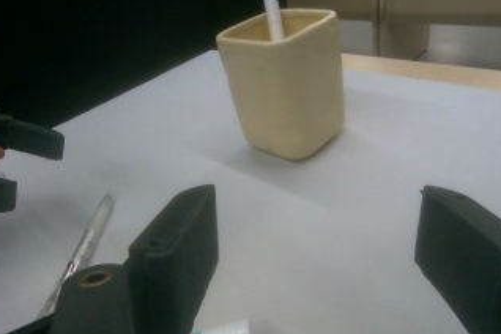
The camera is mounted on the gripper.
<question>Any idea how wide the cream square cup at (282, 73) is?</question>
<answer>roughly 9.7 cm</answer>
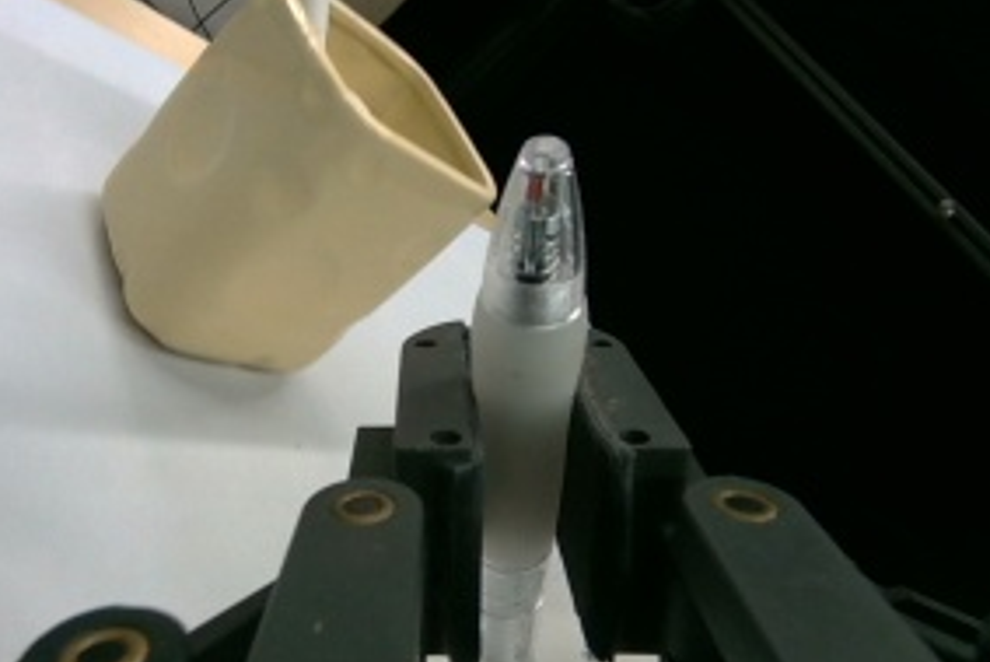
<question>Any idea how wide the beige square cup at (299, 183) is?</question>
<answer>roughly 9.7 cm</answer>
